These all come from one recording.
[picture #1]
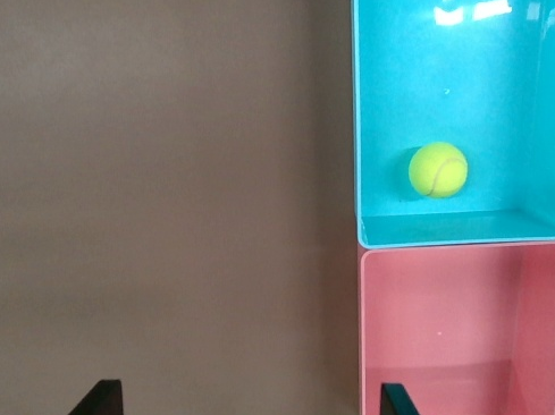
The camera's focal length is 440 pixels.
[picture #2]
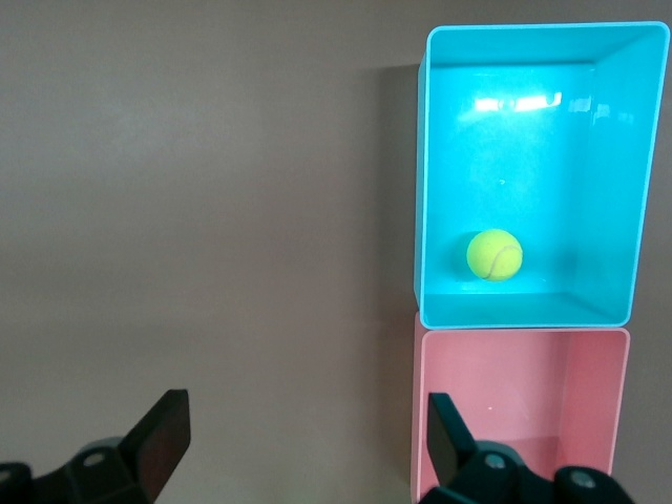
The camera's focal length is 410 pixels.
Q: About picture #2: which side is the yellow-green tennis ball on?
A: right
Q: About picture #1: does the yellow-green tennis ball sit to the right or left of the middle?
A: right
